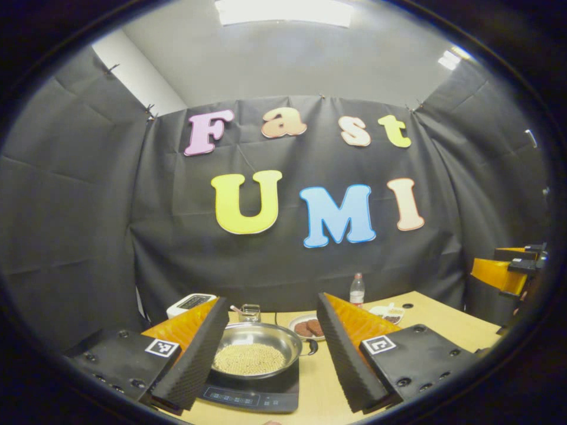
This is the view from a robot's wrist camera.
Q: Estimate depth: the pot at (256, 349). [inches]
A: Approx. 16.8 in
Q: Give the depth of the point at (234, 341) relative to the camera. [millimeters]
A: Approx. 452 mm
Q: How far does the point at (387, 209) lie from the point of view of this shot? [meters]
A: Approx. 0.875 m
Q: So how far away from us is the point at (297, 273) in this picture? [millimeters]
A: Approx. 838 mm
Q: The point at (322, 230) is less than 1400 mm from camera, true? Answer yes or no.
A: Yes
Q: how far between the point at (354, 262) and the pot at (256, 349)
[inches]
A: Approx. 24.4 in
